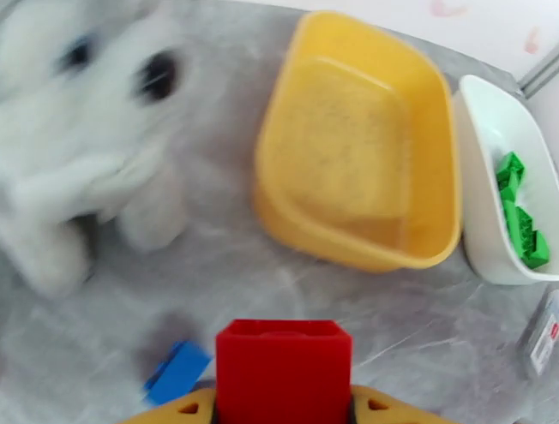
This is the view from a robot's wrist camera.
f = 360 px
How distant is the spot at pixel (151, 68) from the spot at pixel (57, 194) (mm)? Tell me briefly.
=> They're about 84 mm apart.
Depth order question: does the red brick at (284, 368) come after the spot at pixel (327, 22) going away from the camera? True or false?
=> false
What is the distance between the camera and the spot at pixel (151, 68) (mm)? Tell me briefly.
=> Estimated at 104 mm.
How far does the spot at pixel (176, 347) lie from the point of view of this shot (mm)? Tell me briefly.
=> 198 mm, roughly.
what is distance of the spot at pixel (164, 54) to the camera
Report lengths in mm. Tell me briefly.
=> 107 mm from the camera.
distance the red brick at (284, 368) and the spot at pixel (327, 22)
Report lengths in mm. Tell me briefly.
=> Straight line: 332 mm.
